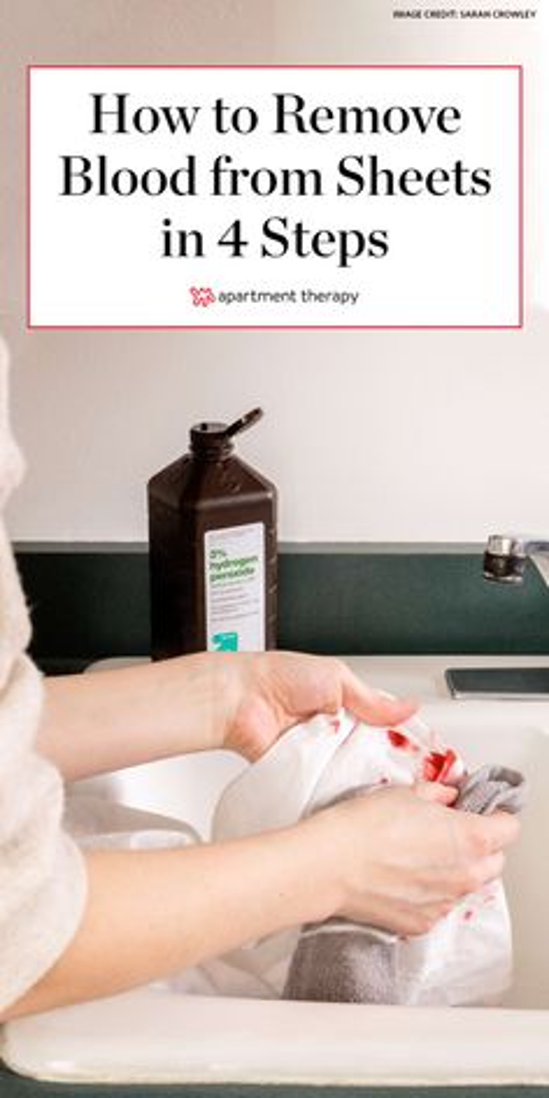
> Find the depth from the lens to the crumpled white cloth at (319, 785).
As far as I can tell, the crumpled white cloth at (319, 785) is 2.0 m from the camera.
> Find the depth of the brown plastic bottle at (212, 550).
As far as I can tell, the brown plastic bottle at (212, 550) is 2.2 m from the camera.
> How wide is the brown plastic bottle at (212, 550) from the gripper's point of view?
The brown plastic bottle at (212, 550) is roughly 0.1 m across.
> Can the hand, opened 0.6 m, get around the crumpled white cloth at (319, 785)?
yes
